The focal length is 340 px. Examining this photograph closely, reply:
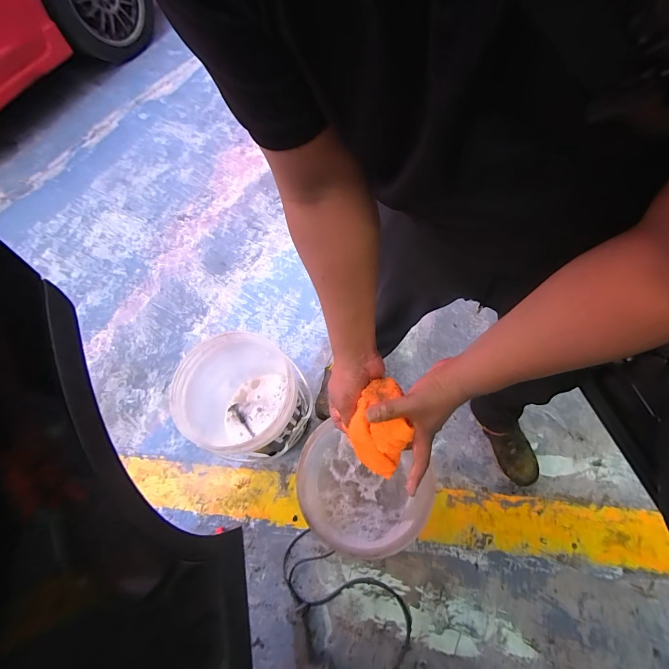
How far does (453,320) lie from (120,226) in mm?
1566

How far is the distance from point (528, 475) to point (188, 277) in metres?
1.45

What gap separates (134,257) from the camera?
5.149 ft

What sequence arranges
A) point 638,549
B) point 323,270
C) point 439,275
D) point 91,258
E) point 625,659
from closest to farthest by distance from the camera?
point 323,270 → point 439,275 → point 625,659 → point 638,549 → point 91,258

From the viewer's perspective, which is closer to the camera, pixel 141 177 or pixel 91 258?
pixel 91 258

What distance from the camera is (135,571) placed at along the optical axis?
0.63m

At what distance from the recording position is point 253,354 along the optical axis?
122.8 centimetres

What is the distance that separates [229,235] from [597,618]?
5.857ft

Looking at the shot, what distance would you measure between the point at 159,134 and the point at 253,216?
877 millimetres

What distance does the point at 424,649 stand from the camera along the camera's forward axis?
873 millimetres

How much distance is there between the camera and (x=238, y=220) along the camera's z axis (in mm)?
1576

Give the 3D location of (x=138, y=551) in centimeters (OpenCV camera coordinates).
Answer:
(-35.4, 39.3, 63.1)

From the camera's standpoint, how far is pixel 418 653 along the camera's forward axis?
87.0 centimetres

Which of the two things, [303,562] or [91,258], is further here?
[91,258]

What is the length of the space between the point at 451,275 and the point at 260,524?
0.92 m

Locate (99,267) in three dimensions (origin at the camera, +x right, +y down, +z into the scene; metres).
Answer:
(-1.031, -0.291, 1.566)

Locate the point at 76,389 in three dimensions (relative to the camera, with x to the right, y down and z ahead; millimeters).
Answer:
(-264, 56, 362)

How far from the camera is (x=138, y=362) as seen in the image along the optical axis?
1.31 metres

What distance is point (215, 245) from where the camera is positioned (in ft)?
5.06

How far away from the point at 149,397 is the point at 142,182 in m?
1.16

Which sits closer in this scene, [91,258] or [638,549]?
[638,549]

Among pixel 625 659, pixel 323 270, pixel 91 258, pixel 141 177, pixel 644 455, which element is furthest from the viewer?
pixel 141 177

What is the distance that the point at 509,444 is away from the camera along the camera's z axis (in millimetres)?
1005
